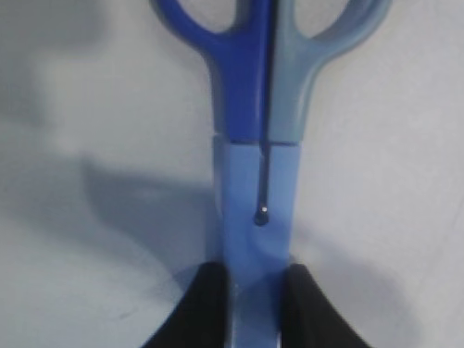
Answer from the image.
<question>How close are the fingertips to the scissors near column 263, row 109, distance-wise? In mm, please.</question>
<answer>About 51 millimetres from the scissors near column 263, row 109.</answer>
